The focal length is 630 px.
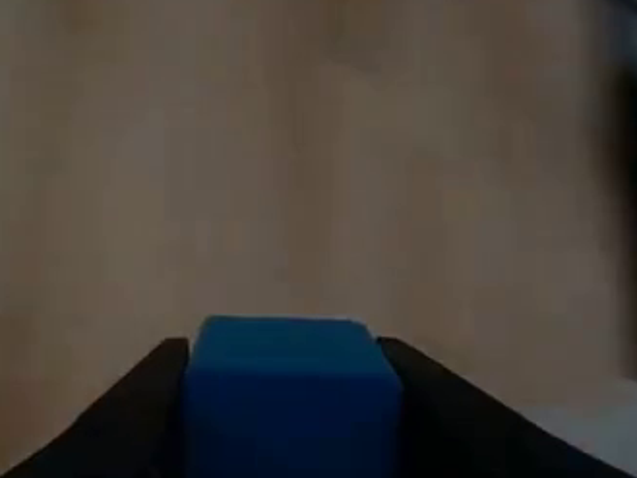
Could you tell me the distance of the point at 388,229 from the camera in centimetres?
31.3

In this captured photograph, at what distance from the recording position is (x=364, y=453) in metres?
0.09

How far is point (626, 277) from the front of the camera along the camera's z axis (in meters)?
0.38

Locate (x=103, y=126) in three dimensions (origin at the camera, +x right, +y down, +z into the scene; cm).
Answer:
(-9.2, -4.8, 26.0)

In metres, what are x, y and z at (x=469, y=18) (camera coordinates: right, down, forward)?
(0.085, -0.126, 0.380)

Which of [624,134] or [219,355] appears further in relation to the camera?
[624,134]

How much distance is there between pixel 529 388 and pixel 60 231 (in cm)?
23.9

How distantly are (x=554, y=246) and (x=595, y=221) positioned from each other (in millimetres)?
38

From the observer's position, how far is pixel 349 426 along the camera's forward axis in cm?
8.5

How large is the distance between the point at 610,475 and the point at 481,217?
0.933 feet

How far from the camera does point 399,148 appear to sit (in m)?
0.33

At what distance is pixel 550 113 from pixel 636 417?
19.6cm

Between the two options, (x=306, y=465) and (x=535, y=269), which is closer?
(x=306, y=465)

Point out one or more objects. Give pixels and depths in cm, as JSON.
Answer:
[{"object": "blue cube", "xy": [289, 438], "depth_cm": 8.4}]

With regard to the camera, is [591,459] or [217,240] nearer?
[591,459]

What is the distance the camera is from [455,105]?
35.7cm

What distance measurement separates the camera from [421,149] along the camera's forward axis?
1.105 feet

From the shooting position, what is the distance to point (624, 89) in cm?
42.7
